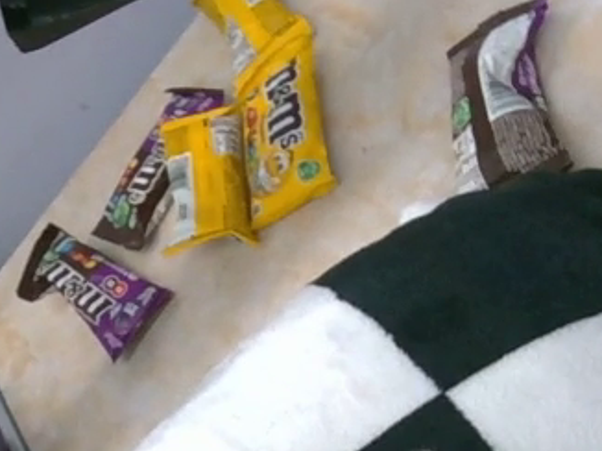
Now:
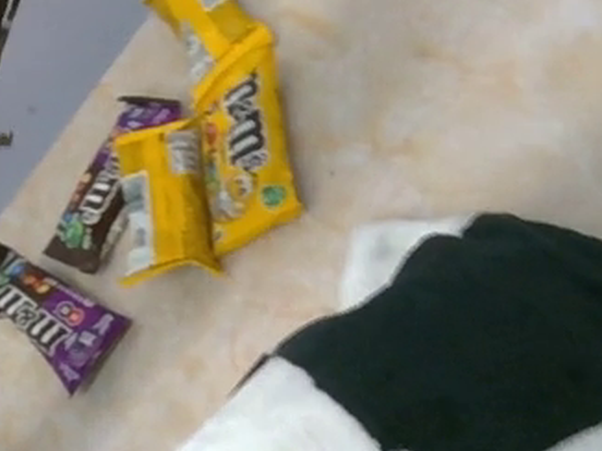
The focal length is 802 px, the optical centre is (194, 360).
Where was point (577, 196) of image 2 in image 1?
[595, 160]
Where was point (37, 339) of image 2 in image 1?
[84, 309]
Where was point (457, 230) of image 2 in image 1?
[482, 186]
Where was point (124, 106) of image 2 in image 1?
[171, 97]
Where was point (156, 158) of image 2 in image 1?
[199, 141]
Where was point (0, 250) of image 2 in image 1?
[51, 229]
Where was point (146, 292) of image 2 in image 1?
[187, 265]
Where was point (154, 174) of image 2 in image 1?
[197, 155]
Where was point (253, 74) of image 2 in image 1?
[292, 62]
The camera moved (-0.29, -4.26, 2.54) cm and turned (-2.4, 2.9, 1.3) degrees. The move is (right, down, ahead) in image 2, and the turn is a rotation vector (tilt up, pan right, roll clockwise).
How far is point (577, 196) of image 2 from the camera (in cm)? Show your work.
In image 1: (595, 160)
Lens distortion: small
Corrected for the turn = (595, 160) rotated by (2.4, -2.9, -1.3) degrees = (545, 121)
Disparity in y = 121 - 196 = -75 px
Pixels from centre = 121 - 360 = -239 px
Depth = (focal length × move down - pixels from centre × move ahead) / disparity = (802 × (-4.26) - (-239) × 2.54) / (-75) = (-3416.52 - (-607.06)) / (-75) = -2809.46 / (-75) = 37.5 cm
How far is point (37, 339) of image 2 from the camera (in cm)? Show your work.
In image 1: (84, 309)
Lens distortion: small
Corrected for the turn = (84, 309) rotated by (2.4, -2.9, -1.3) degrees = (40, 278)
Disparity in y = 278 - 339 = -61 px
Pixels from centre = 278 - 360 = -82 px
Depth = (focal length × move down - pixels from centre × move ahead) / disparity = (802 × (-4.26) - (-82) × 2.54) / (-61) = (-3416.52 - (-208.28)) / (-61) = -3208.24 / (-61) = 52.6 cm
